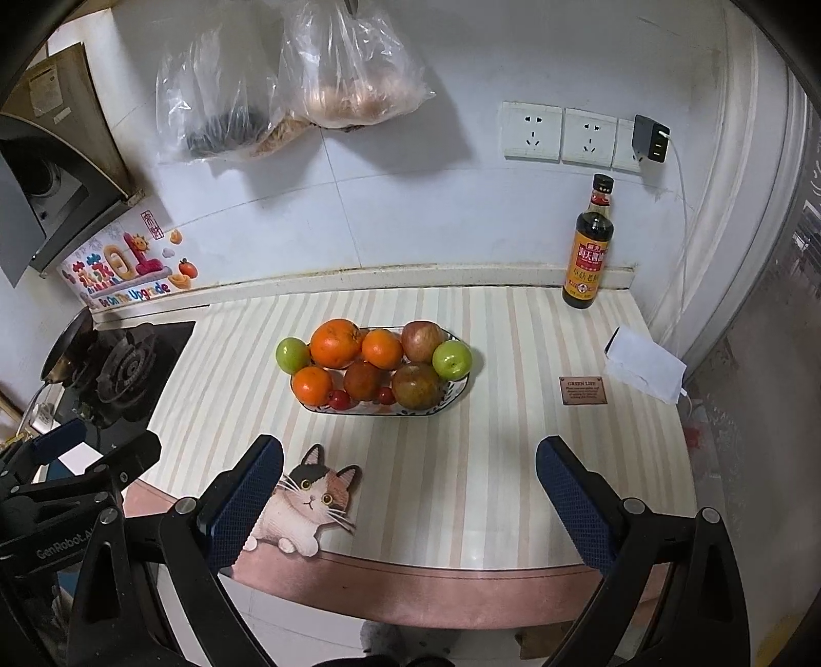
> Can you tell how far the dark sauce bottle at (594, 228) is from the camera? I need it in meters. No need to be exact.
About 0.39 meters.
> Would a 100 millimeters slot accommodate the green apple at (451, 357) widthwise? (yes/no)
yes
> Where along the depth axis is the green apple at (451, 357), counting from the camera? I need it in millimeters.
Maybe 408 millimeters.
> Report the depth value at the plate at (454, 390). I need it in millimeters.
It's 431 millimeters away.
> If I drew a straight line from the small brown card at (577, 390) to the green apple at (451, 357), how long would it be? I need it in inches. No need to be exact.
The distance is about 8 inches.
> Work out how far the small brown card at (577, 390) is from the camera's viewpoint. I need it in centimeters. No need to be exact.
42 centimeters.
